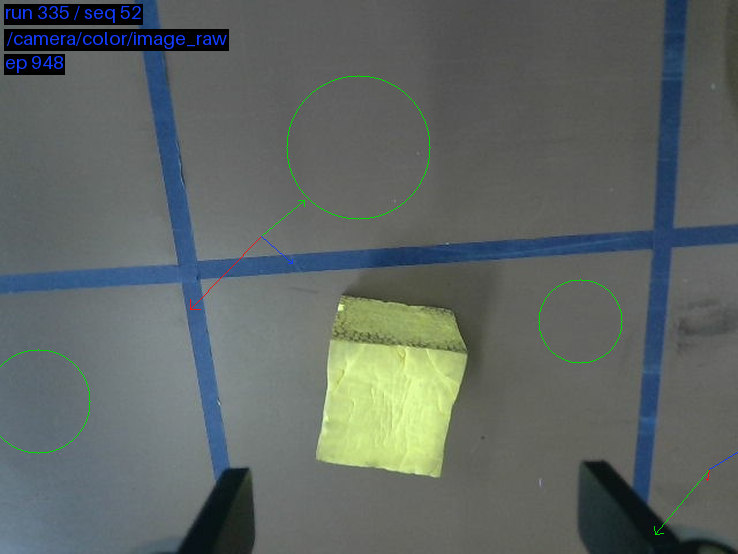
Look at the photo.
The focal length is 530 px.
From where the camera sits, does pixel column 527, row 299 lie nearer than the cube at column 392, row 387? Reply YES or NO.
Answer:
NO
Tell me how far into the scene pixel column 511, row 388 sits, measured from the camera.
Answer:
29.5 cm
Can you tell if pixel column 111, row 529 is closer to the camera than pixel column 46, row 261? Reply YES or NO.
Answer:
NO
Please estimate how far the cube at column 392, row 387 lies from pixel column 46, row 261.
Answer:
19.3 cm
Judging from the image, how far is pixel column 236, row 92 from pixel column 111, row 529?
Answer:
27.0 cm
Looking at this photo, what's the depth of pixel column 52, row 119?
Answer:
25.7 cm
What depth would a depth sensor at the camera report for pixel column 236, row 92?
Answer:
25.3 cm
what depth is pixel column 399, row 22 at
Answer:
24.4 cm
